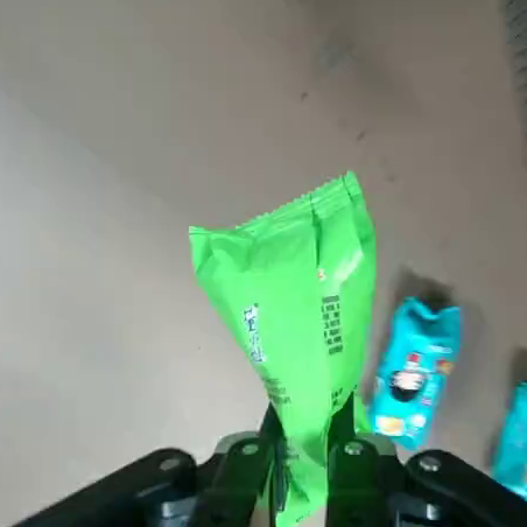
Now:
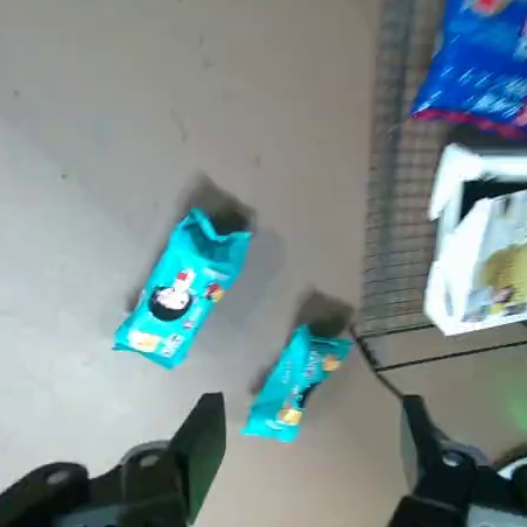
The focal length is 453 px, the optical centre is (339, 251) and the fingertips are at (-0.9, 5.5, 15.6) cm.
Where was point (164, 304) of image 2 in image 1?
[402, 386]
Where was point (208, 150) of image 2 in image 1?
[405, 245]
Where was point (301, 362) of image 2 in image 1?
out of view
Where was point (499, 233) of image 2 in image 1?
out of view
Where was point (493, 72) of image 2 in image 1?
out of view
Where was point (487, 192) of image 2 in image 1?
out of view
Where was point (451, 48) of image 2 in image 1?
out of view
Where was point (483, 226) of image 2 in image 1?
out of view
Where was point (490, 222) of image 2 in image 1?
out of view
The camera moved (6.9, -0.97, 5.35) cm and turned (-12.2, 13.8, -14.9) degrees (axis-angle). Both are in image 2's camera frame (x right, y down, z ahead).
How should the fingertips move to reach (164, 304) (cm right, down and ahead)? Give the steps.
In image 1: (402, 386)
Lens distortion: small
Without the rotation = (402, 386) rotated by (12.2, -13.8, 14.9) degrees = (270, 284)
Parallax in x = 270 - 164 = 106 px
Pixels from centre = 270 - 339 = -69 px
Depth = (focal length * move right - pixels from centre * move ahead) / parallax = (453 * 6.9 - (-69) * 5.35) / 106 = (3125.7 - (-369.15)) / 106 = 3494.85 / 106 = 33.0 cm
Right of the camera = (x - centre x) * depth / focal length = (164 - 339) * 33.0 / 453 = -12.7 cm
Down from the camera = (y - centre y) * depth / focal length = (304 - 251) * 33.0 / 453 = 3.9 cm
Offset = (right, down, depth) - fingertips = (-12.7, 3.9, 33.0) - (-0.9, 5.5, 15.6) = (-11.8, -1.6, 17.4) cm
Is that point where the fingertips would close? no
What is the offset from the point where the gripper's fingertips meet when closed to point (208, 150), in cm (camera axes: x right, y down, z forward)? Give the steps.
In image 1: (405, 245)
Lens distortion: small
Without the rotation = (405, 245) rotated by (12.2, -13.8, 14.9) degrees = (308, 151)
Parallax in x = 308 - 208 = 100 px
Pixels from centre = 308 - 339 = -31 px
Depth = (focal length * move right - pixels from centre * move ahead) / parallax = (453 * 6.9 - (-31) * 5.35) / 100 = (3125.7 - (-165.85)) / 100 = 3291.55 / 100 = 32.9 cm
Right of the camera = (x - centre x) * depth / focal length = (208 - 339) * 32.9 / 453 = -9.5 cm
Down from the camera = (y - centre y) * depth / focal length = (150 - 251) * 32.9 / 453 = -7.3 cm
Offset = (right, down, depth) - fingertips = (-9.5, -7.3, 32.9) - (-0.9, 5.5, 15.6) = (-8.6, -12.8, 17.3) cm
Is that point where the fingertips would close? no
